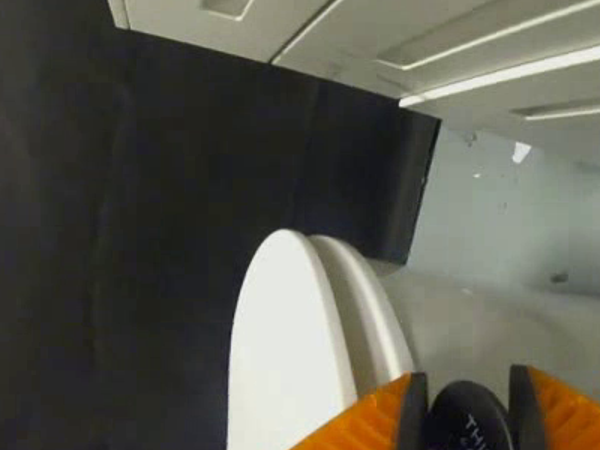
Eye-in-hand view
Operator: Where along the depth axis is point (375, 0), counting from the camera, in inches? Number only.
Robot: 7.6
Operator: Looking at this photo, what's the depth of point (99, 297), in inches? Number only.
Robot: 34.9
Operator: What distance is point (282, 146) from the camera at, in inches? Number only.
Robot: 36.2
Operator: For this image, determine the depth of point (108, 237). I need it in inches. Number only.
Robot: 34.0
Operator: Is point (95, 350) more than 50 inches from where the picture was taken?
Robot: Nope
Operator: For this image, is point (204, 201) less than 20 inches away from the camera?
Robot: Nope
